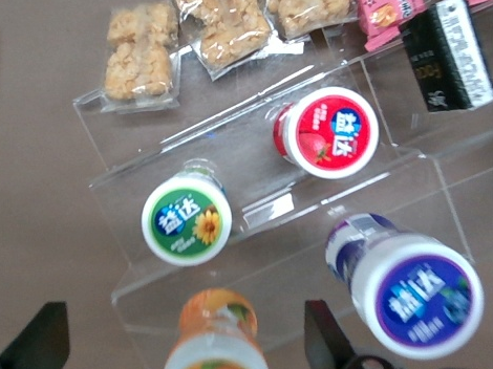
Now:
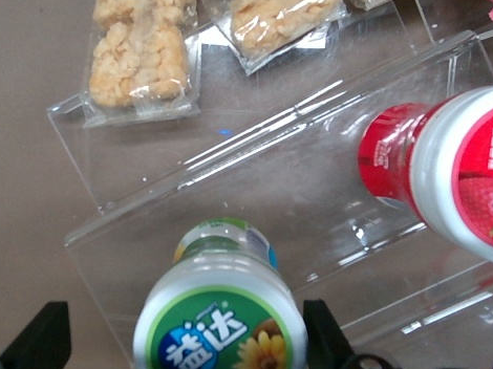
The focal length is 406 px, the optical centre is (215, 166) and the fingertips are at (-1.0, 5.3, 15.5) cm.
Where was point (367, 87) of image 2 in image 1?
[281, 89]
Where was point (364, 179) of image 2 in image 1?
[276, 146]
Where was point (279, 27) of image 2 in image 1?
[231, 50]
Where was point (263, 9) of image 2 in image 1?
[221, 38]
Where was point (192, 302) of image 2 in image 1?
[173, 194]
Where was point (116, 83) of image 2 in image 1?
[123, 83]
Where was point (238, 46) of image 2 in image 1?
[205, 61]
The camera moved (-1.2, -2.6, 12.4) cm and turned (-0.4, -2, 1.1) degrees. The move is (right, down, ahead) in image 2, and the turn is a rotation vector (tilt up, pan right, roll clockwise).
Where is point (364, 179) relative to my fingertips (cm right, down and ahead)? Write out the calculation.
In image 1: (276, 146)
Lens distortion: small
Corrected for the turn = (276, 146) rotated by (0.4, 2, -1.1) degrees = (290, 142)
Shift in x = 290 - 364 = -74 px
Pixels from centre = 290 - 215 = 75 px
Depth = (focal length × move right - pixels from centre × move ahead) / shift = (406 × (-1.2) - 75 × 12.4) / (-74) = (-487.2 - 930) / (-74) = -1417.2 / (-74) = 19.2 cm
Right of the camera = (x - centre x) × depth / focal length = (364 - 215) × 19.2 / 406 = 7.0 cm
Down from the camera = (y - centre y) × depth / focal length = (179 - 166) × 19.2 / 406 = 0.6 cm
From the fingertips = (right, down, depth) - fingertips = (7.0, 0.6, 19.2) - (-1.0, 5.3, 15.5) = (8.0, -4.7, 3.7) cm
Would closing now pinch that exact spot? no
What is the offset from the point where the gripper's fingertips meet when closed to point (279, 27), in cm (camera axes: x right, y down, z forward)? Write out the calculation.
In image 1: (231, 50)
Lens distortion: small
Corrected for the turn = (231, 50) rotated by (0.4, 2, -1.1) degrees = (243, 46)
Shift in x = 243 - 279 = -36 px
Pixels from centre = 243 - 215 = 28 px
Depth = (focal length × move right - pixels from centre × move ahead) / shift = (406 × (-1.2) - 28 × 12.4) / (-36) = (-487.2 - 347.2) / (-36) = -834.4 / (-36) = 23.2 cm
Right of the camera = (x - centre x) × depth / focal length = (279 - 215) × 23.2 / 406 = 3.7 cm
Down from the camera = (y - centre y) × depth / focal length = (27 - 166) × 23.2 / 406 = -7.9 cm
From the fingertips = (right, down, depth) - fingertips = (3.7, -7.9, 23.2) - (-1.0, 5.3, 15.5) = (4.7, -13.2, 7.7) cm
Would closing now pinch that exact spot? no
